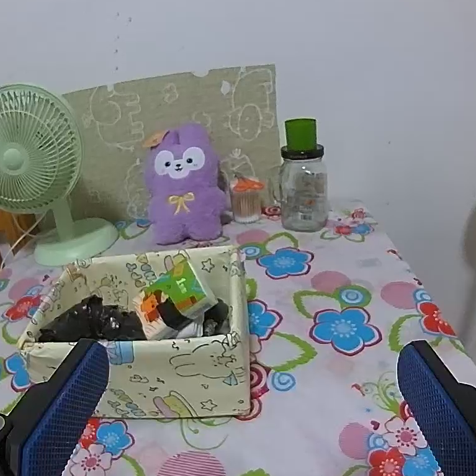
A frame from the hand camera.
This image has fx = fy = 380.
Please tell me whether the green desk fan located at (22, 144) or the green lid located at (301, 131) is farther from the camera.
The green lid lies farther out.

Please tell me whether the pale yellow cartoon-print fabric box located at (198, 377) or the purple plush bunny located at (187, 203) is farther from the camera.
The purple plush bunny lies farther out.

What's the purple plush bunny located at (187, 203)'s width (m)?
About 0.124 metres, judging by the image.

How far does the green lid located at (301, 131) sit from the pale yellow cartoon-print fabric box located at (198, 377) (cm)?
That's roughly 42.8 centimetres.

